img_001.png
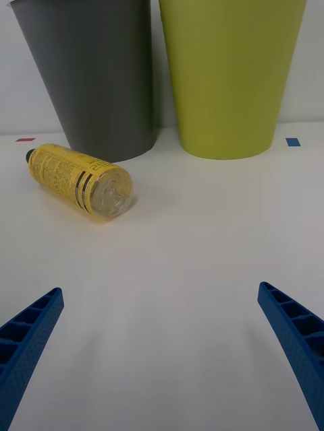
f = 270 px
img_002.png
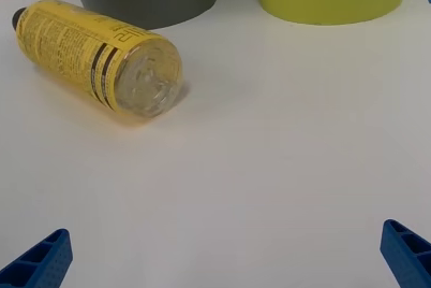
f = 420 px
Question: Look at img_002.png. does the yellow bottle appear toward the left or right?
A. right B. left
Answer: B

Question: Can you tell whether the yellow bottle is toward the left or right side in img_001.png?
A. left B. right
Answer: A

